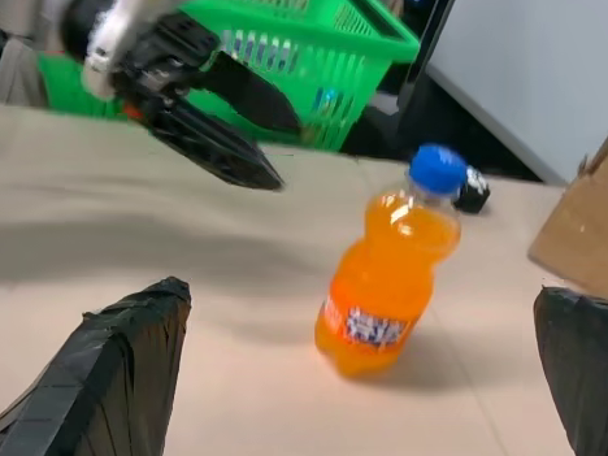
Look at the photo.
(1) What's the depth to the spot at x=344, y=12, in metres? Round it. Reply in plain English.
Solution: From the lens, the spot at x=344, y=12 is about 0.69 metres away.
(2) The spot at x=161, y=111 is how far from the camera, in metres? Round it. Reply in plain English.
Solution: The spot at x=161, y=111 sits 0.28 metres from the camera.
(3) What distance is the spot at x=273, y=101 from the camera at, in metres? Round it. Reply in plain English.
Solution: The estimated depth of the spot at x=273, y=101 from the camera is 0.34 metres.
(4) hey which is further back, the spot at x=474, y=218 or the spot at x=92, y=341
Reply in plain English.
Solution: Measured from the camera, the farther of the spot at x=474, y=218 and the spot at x=92, y=341 is the spot at x=474, y=218.
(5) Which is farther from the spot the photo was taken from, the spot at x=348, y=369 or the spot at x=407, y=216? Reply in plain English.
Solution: Of the spot at x=348, y=369 and the spot at x=407, y=216, the camera is farther from the spot at x=348, y=369.
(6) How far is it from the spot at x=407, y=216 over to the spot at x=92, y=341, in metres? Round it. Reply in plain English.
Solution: The spot at x=407, y=216 and the spot at x=92, y=341 sit about 0.23 metres from each other.
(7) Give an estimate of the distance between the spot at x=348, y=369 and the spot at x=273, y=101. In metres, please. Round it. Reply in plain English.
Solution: The spot at x=273, y=101 lies at a distance from the spot at x=348, y=369 of about 0.18 metres.
